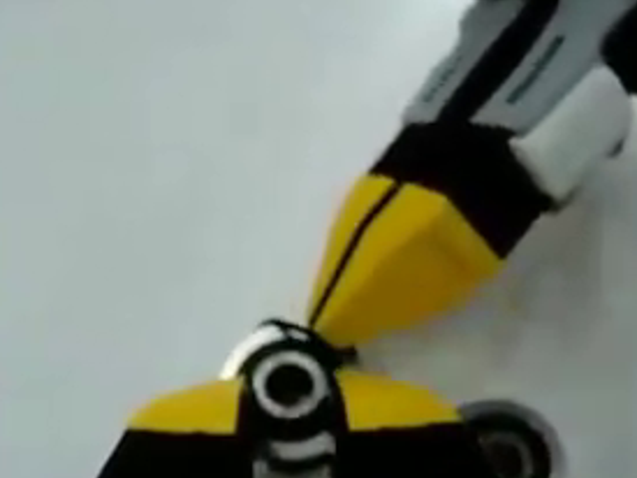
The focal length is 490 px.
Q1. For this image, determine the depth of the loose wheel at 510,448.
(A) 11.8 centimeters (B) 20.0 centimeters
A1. (A) 11.8 centimeters

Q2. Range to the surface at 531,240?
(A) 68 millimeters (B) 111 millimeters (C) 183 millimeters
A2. (C) 183 millimeters

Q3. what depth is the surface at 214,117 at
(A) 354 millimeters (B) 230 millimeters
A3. (B) 230 millimeters

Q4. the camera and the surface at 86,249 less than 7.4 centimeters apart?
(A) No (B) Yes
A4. (A) No

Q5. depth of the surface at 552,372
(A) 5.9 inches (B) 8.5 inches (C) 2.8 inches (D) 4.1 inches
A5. (A) 5.9 inches

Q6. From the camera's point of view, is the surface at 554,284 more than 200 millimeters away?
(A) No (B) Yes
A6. (A) No

